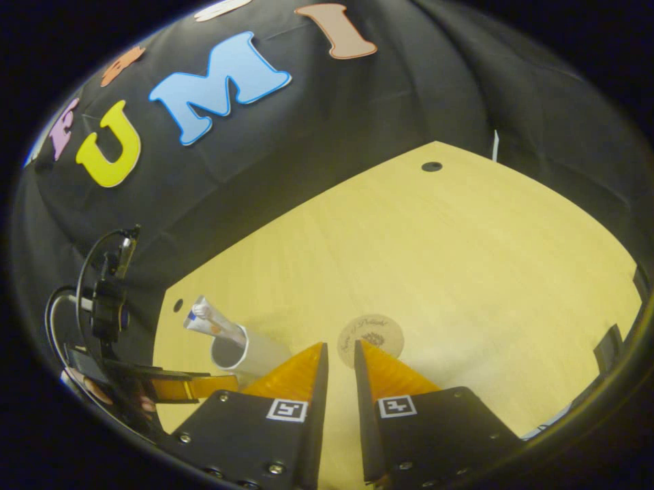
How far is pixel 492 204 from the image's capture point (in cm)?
33.8

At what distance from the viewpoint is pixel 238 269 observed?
1.827ft

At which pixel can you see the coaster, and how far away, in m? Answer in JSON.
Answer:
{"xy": [370, 333], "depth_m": 0.278}

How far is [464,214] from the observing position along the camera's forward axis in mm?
358

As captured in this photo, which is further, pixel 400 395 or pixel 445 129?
pixel 445 129

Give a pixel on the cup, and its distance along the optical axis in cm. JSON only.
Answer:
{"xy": [251, 354], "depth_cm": 23.2}

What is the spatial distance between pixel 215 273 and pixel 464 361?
2.123ft

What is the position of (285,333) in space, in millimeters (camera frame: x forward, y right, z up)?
(336, -68, -161)

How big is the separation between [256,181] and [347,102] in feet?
1.181

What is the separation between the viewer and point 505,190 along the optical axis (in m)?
0.345

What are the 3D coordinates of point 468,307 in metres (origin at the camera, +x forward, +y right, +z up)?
(0.240, 0.185, -0.087)

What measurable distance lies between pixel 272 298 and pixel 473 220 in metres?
0.409

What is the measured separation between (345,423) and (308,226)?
1.564 ft

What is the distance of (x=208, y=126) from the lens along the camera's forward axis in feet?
1.494

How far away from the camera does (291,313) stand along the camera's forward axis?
0.365 meters

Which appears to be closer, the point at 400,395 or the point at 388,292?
the point at 400,395

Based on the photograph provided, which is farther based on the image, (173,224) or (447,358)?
(173,224)

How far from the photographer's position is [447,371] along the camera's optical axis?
0.634 ft

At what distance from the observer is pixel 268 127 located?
1.658 feet
